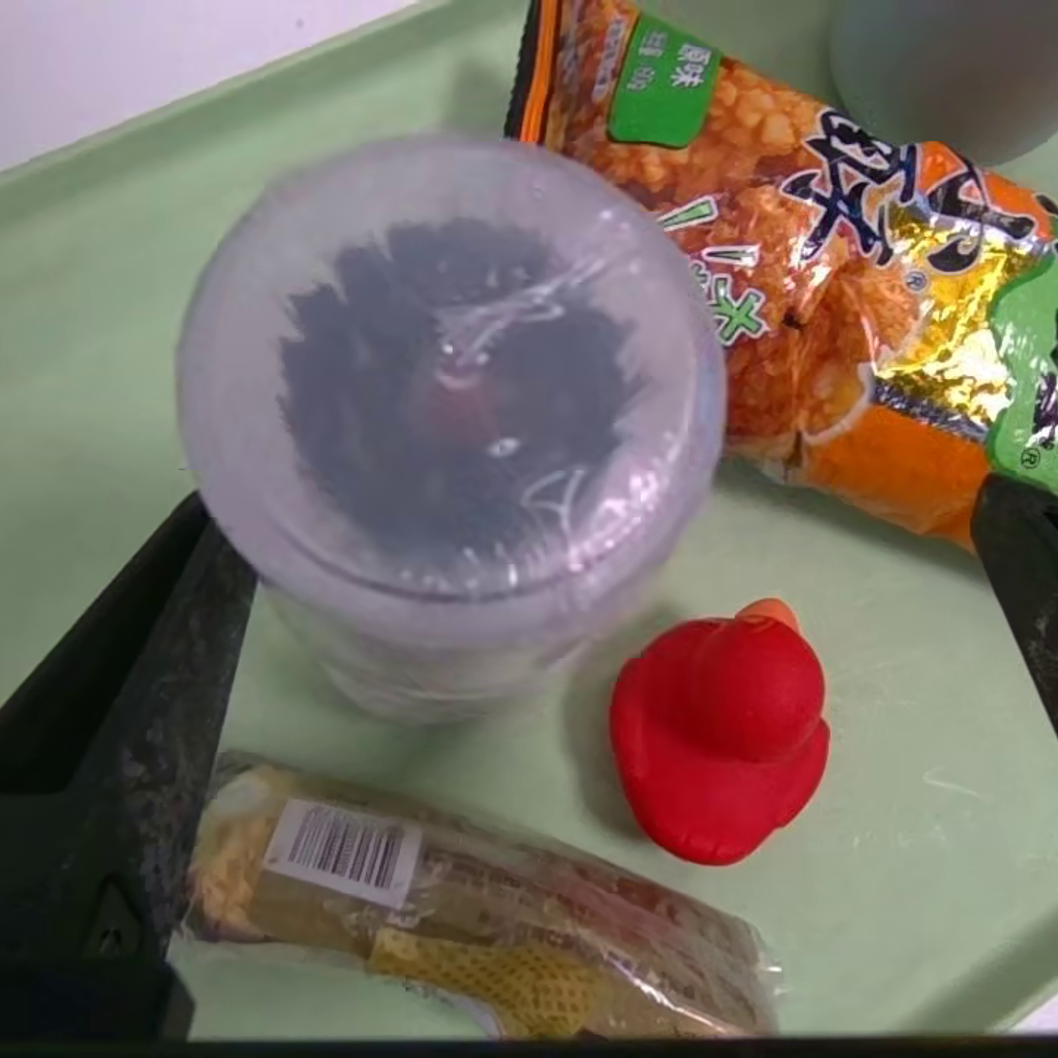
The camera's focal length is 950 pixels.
Looking at this image, is the red duck toy too wide for a gripper whose fingers open to 3 cm? (Y/N)
Answer: Y
State which way the red duck toy must move sideways for it to be horizontally centred in the photo.
Answer: left
